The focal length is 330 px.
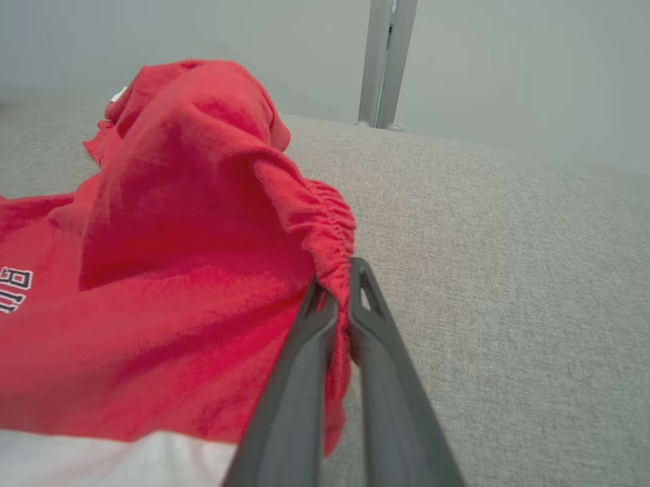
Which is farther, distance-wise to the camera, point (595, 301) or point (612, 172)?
point (612, 172)

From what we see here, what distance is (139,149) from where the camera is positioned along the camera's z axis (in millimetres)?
121

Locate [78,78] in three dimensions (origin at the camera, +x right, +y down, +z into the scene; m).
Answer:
(-0.533, -0.359, 0.710)

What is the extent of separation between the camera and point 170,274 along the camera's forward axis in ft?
0.507

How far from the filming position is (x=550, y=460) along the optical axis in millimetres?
132

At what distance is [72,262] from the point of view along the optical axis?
178 millimetres

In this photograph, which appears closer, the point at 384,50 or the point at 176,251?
the point at 176,251

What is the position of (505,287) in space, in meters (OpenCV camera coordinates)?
(0.106, 0.026, 0.194)

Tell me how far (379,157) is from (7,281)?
0.267m

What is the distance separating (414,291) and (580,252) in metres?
0.133

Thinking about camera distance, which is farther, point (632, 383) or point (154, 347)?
point (632, 383)

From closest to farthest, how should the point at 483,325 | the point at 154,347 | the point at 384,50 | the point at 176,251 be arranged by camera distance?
1. the point at 154,347
2. the point at 176,251
3. the point at 483,325
4. the point at 384,50

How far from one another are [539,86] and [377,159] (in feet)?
1.560

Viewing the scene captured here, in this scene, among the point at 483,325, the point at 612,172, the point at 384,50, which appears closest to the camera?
the point at 483,325

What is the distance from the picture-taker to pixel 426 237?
22.0 centimetres

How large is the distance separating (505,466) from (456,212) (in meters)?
0.161

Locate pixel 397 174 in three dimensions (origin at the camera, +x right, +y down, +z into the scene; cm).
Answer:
(6.0, -5.7, 27.6)

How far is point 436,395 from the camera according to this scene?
5.79 inches

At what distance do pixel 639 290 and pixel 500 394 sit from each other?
0.444 feet

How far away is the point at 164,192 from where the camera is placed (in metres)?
0.131

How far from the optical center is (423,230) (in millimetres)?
224

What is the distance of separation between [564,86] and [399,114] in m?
0.287

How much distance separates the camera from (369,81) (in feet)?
2.028
